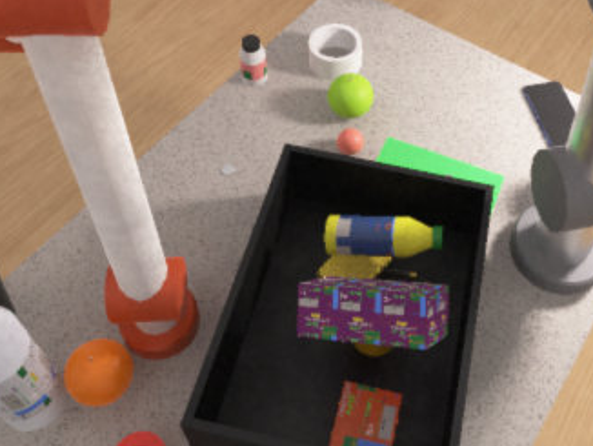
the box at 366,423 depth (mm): 921
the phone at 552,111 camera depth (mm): 1203
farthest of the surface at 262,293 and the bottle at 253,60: bottle at 253,60
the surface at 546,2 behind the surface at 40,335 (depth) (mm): 1270
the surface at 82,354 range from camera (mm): 945
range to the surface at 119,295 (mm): 916
